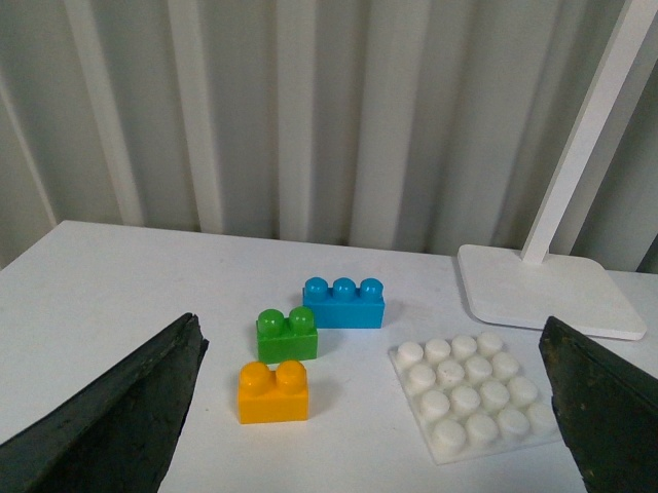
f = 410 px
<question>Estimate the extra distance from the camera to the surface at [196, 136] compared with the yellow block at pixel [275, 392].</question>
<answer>9.5 inches</answer>
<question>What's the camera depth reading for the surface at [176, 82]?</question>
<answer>23.7 inches</answer>
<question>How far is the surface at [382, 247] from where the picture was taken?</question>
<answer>27.2 inches</answer>
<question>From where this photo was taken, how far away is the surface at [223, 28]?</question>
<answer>21.6 inches</answer>
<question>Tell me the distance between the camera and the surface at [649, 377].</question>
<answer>3.0 inches</answer>
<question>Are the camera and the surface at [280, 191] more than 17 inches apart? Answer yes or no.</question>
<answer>yes</answer>
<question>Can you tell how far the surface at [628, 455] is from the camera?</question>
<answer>2.9 inches</answer>
